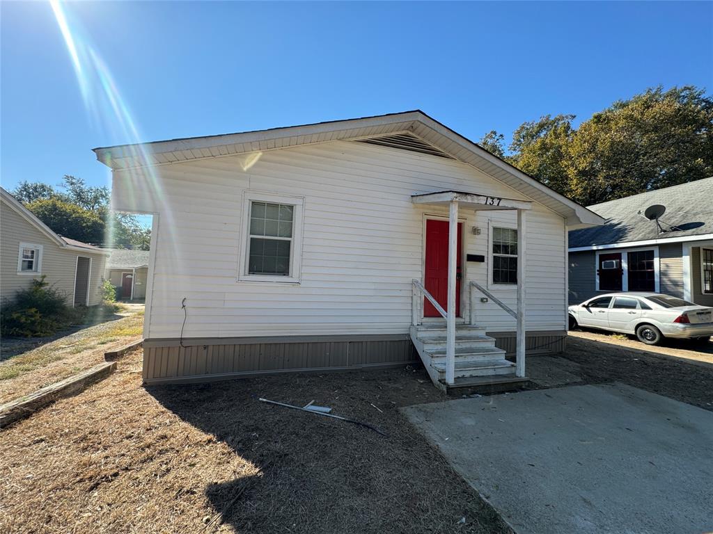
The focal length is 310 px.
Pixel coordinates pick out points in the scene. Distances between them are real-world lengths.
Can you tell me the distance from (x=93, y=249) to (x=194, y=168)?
1560cm

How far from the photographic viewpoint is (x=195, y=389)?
465 centimetres

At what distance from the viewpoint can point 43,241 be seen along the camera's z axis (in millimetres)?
13039

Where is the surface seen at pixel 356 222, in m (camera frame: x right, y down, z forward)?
(0.01, -0.81, 5.73)

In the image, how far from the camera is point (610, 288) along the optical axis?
12.7m

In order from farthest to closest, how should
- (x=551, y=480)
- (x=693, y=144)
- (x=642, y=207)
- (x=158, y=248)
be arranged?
(x=693, y=144), (x=642, y=207), (x=158, y=248), (x=551, y=480)

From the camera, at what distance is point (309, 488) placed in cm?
255

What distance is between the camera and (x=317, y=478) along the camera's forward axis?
2.68 metres

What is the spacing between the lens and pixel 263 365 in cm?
522

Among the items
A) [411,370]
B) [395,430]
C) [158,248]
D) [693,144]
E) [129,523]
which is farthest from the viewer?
[693,144]

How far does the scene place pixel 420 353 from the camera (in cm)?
559

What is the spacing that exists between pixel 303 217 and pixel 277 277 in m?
1.13

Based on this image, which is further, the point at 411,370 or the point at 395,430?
the point at 411,370

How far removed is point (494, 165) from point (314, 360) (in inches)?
205

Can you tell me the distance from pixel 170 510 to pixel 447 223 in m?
5.90

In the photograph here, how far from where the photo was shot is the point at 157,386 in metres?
4.75

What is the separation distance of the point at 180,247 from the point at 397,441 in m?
4.13

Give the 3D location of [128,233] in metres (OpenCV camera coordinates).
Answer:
(-37.29, -5.52, 51.31)

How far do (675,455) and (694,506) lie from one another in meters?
0.96

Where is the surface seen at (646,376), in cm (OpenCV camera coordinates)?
(543, 205, 588)

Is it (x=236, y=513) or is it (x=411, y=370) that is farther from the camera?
(x=411, y=370)

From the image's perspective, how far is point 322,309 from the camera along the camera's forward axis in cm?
553
